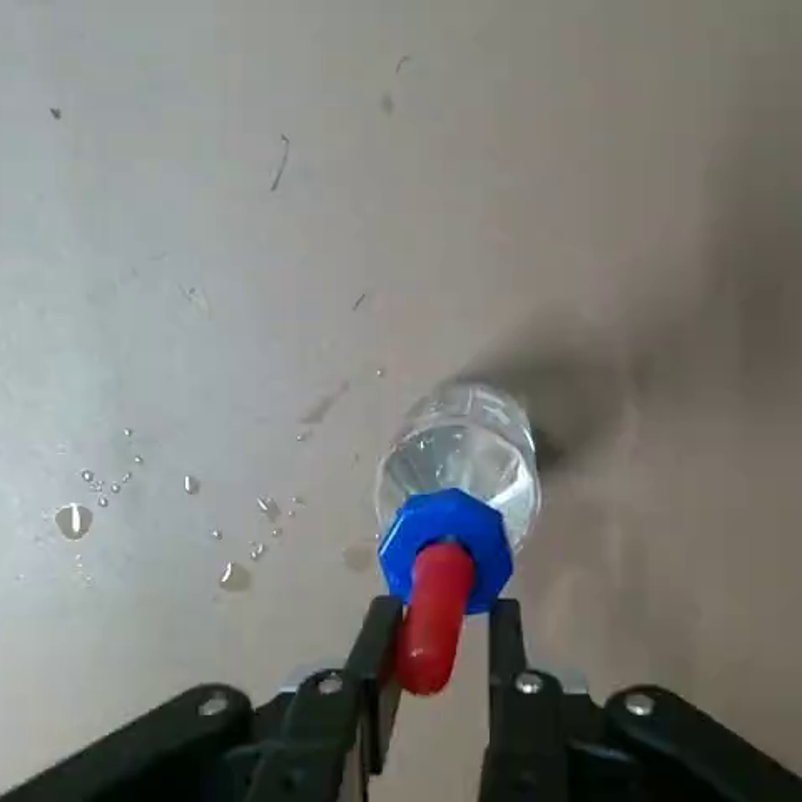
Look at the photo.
width of the red bulb - 12 mm
